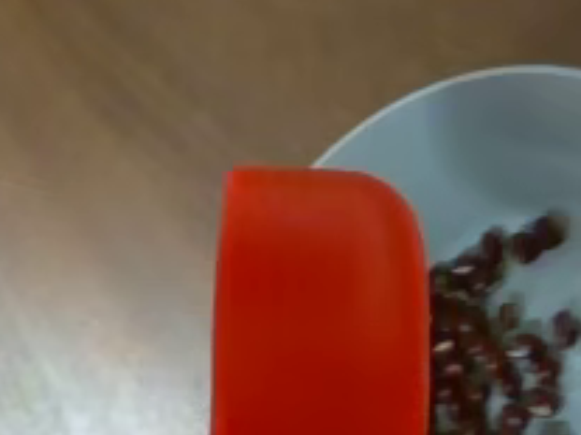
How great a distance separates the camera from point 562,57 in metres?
0.291

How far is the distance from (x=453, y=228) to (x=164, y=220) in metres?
0.188

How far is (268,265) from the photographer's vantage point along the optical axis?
10.3cm

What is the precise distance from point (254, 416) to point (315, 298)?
0.015 metres

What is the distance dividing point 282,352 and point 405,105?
11.5cm

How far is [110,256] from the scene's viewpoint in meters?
0.402

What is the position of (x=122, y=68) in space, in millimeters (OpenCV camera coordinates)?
(-83, -72, 450)

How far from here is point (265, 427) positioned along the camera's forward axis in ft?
0.318

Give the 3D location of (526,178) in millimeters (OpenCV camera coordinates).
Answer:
(53, -8, 212)

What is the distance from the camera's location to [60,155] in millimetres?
460

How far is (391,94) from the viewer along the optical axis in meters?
0.331

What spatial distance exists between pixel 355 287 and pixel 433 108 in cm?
10.7

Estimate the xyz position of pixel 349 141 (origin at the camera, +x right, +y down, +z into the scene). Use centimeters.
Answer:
(1.3, -1.7, 21.2)

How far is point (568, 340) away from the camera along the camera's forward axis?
0.207 m

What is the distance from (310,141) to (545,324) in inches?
6.04

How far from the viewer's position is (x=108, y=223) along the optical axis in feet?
1.353

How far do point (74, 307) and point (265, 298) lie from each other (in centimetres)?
32.2

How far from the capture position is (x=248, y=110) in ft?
1.237
